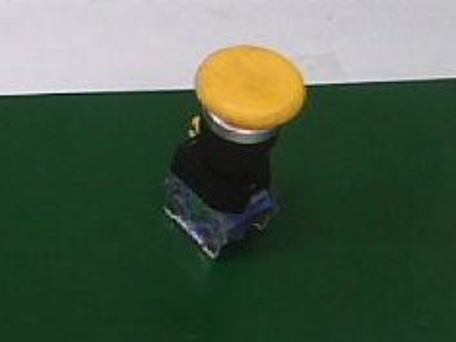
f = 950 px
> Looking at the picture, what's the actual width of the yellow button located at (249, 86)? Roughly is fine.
0.04 metres
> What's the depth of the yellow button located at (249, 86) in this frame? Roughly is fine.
0.32 metres
